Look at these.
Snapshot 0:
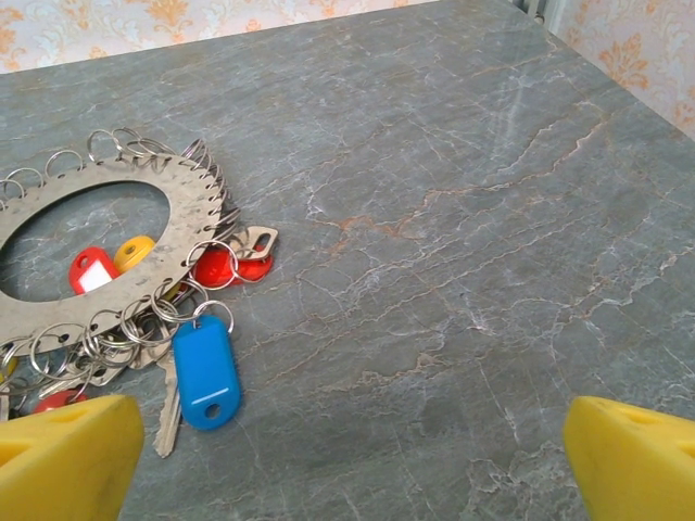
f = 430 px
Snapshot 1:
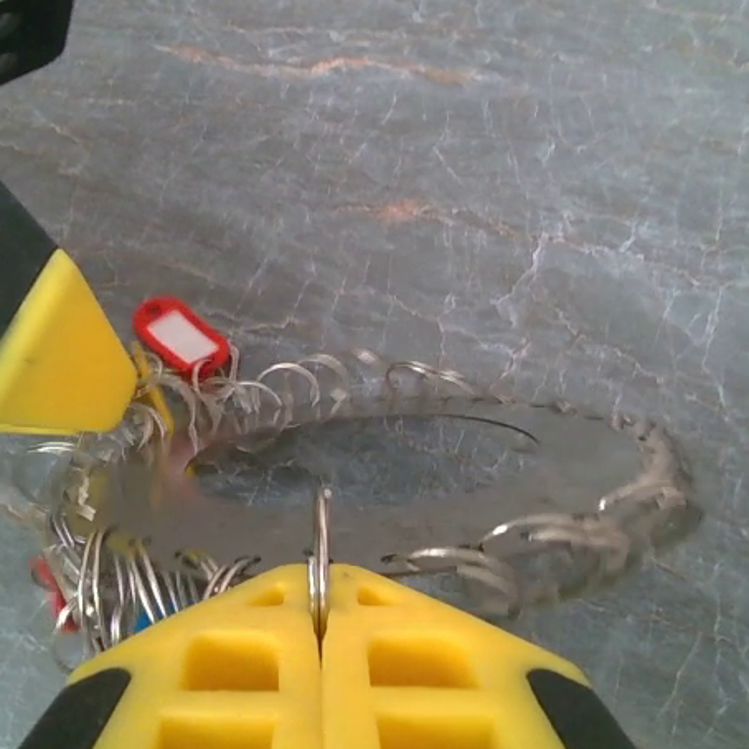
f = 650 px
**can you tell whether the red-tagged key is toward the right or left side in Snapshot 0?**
left

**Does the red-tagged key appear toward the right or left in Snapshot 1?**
left

